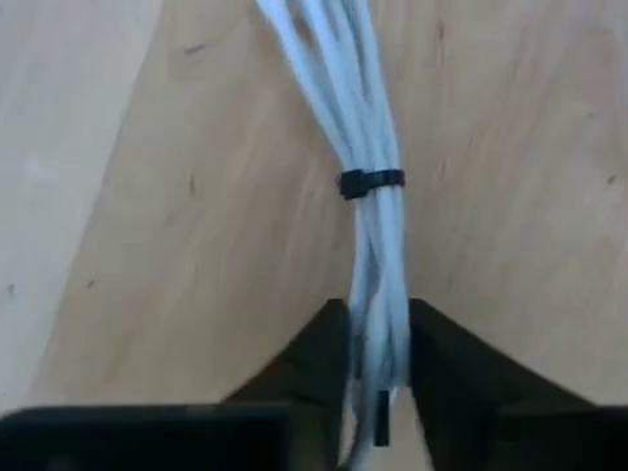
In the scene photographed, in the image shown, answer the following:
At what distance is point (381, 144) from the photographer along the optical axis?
0.09 metres

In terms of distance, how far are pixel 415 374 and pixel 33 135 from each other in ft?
0.34

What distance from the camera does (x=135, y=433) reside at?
0.04 meters

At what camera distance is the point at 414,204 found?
0.11m

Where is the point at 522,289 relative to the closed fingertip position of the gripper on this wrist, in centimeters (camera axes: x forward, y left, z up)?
(0.0, -4.0, 0.6)

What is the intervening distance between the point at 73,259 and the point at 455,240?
0.09 meters

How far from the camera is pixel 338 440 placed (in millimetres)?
80

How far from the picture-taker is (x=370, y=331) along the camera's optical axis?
0.290 feet

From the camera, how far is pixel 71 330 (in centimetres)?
10.1

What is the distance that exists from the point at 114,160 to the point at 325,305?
0.198 feet

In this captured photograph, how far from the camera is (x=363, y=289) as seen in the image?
9.3cm

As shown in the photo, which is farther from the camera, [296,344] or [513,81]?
[513,81]

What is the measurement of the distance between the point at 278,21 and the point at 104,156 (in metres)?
0.05

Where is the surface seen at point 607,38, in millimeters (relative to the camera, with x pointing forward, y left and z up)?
(111, -80, 54)

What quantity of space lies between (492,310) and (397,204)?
4.3 centimetres

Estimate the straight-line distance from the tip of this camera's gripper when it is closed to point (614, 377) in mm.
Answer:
69

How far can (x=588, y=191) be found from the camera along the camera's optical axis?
0.11 m

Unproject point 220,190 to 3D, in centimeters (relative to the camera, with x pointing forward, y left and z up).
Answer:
(10.3, 2.2, 1.1)

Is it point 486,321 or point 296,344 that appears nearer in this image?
point 296,344

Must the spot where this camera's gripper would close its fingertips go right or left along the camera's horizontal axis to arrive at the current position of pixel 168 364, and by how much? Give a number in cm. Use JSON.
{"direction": "left", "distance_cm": 5.0}

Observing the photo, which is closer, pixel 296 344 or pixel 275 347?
pixel 296 344

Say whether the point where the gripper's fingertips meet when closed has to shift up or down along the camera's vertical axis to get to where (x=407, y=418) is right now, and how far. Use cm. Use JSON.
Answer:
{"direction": "down", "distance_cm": 2.4}

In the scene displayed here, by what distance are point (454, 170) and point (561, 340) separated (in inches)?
2.14

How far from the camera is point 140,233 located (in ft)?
0.34

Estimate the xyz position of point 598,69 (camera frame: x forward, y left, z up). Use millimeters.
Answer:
(111, -77, 45)
